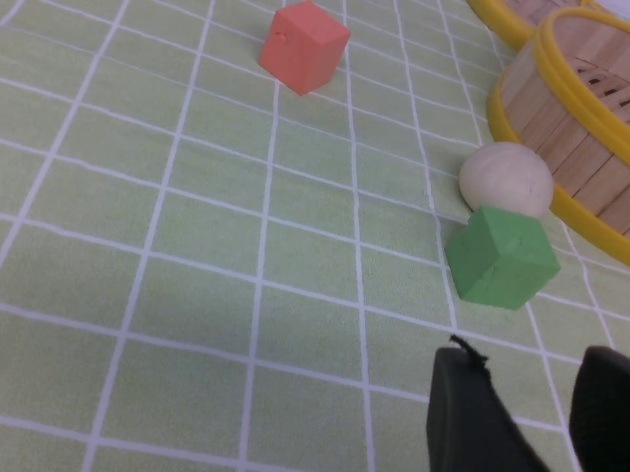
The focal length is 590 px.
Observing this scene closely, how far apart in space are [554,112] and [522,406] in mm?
193

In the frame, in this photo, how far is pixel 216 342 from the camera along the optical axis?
22.0 centimetres

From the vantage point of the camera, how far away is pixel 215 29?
0.369 metres

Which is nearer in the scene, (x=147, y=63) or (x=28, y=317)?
(x=28, y=317)

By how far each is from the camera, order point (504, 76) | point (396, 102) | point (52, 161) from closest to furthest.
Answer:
1. point (52, 161)
2. point (396, 102)
3. point (504, 76)

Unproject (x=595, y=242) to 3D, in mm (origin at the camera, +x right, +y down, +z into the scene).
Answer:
(171, 4, 369)

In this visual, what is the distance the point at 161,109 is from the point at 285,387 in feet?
0.518

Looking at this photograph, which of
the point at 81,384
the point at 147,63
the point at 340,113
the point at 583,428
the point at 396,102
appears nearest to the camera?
the point at 583,428

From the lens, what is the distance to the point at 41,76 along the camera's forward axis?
0.916 feet

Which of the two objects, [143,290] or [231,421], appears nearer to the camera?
[231,421]

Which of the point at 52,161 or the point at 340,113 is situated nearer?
the point at 52,161

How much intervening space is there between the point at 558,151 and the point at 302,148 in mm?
162

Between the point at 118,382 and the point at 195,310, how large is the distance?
1.64 inches

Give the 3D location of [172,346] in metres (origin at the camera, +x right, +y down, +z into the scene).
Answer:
(-0.052, 0.040, 0.212)

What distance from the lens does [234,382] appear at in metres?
0.213

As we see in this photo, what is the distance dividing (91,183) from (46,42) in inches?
3.88

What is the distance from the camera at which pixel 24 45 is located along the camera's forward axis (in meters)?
0.290

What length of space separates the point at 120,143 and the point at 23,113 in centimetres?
4.2

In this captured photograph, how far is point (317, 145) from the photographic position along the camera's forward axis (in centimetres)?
32.9

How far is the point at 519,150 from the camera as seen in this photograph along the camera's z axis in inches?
13.04

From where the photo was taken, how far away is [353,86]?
388 millimetres

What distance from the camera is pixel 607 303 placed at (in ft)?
1.098

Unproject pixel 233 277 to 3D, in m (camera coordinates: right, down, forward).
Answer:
(-0.034, 0.017, 0.244)
